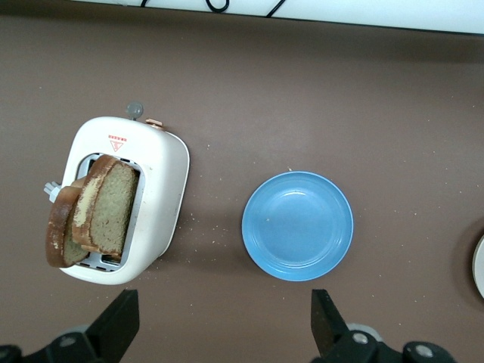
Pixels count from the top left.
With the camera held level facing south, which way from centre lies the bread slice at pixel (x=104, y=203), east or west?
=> East.
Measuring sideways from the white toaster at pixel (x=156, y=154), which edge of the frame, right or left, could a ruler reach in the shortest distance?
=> Left.
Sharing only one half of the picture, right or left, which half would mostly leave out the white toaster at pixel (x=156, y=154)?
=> Right.
